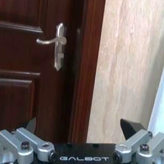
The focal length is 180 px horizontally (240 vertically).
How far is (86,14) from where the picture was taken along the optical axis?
66.4 centimetres

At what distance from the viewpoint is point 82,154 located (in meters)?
0.15

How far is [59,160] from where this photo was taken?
0.15 m

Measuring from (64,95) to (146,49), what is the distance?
397 mm

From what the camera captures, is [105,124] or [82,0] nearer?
[82,0]

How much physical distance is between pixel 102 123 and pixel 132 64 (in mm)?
237

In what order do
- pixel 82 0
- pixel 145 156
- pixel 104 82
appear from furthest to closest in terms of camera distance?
pixel 104 82 > pixel 82 0 > pixel 145 156

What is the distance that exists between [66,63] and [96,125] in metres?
0.25

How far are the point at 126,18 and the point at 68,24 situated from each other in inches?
9.67

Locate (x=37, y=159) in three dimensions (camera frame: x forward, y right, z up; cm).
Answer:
(14.9, -3.7, -4.8)

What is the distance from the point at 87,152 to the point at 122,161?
0.03 metres

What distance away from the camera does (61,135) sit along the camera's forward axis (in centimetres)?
84.9

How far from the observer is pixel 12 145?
150 millimetres

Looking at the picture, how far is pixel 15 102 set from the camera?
0.74 metres

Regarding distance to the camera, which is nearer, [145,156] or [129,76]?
[145,156]

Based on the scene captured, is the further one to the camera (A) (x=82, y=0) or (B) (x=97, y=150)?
(A) (x=82, y=0)

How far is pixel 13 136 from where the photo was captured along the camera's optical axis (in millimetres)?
156

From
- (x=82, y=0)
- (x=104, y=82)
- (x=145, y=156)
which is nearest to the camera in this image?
(x=145, y=156)

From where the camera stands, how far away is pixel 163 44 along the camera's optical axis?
82.7 centimetres

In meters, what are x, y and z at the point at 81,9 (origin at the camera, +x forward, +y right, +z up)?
(0.691, -0.004, 0.215)

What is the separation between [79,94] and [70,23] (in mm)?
227

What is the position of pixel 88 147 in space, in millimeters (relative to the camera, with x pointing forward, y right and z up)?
(158, 6, -42)

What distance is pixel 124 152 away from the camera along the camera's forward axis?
143 mm
